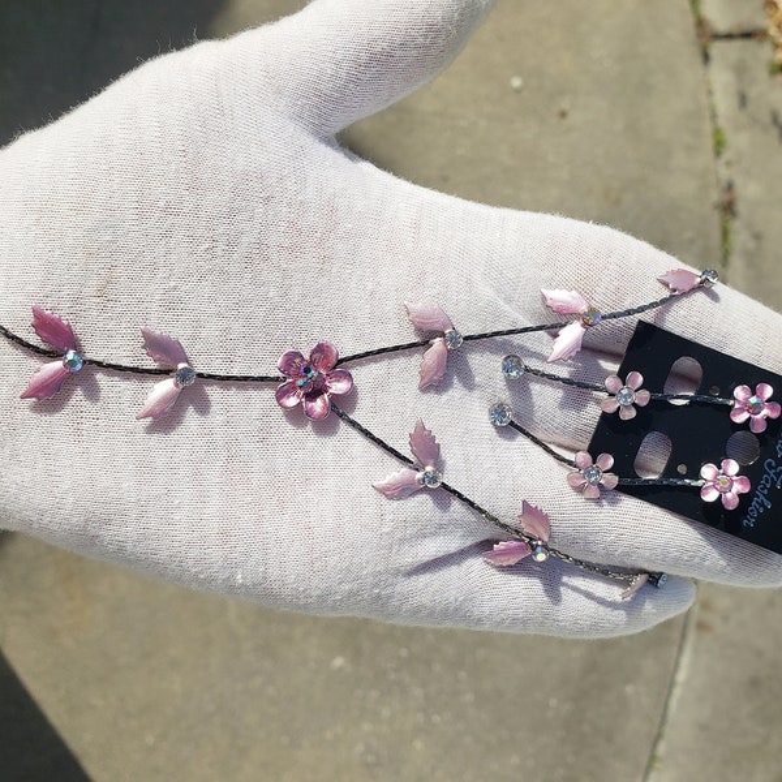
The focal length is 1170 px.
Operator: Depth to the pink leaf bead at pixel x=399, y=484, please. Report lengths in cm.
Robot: 25.9 cm
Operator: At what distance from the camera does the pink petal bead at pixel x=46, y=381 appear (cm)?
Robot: 24.2 cm
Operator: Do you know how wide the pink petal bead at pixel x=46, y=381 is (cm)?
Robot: 0.6 cm
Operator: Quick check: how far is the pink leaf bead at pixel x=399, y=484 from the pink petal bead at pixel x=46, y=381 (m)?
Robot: 0.078 m
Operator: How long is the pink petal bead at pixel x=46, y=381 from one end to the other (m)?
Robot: 0.011 m
